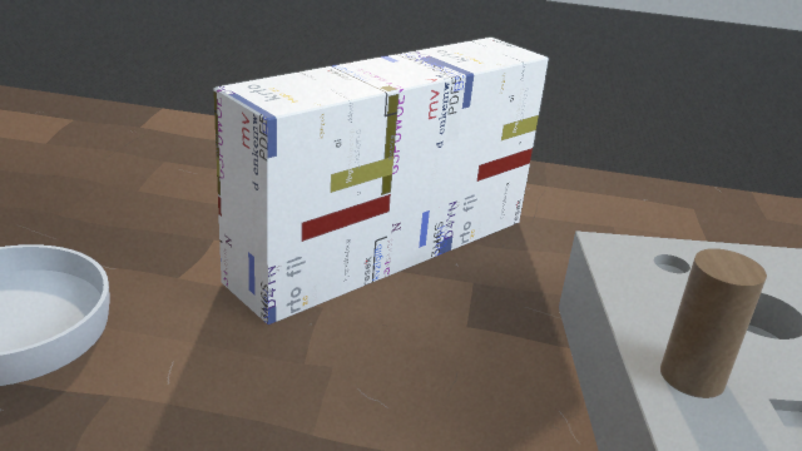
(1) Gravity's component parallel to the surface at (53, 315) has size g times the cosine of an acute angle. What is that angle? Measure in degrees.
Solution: about 90°
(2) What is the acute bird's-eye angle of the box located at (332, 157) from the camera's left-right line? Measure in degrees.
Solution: about 41°
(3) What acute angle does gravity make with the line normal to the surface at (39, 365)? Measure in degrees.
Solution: about 82°
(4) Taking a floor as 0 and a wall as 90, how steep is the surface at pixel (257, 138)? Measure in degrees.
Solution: about 90°
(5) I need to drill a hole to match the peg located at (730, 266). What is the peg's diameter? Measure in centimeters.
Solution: about 2 cm
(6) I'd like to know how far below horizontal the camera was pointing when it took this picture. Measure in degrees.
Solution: about 29°
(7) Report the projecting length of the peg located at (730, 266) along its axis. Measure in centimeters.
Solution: about 5 cm
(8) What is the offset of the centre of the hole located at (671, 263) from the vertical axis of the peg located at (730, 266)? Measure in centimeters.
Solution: about 8 cm
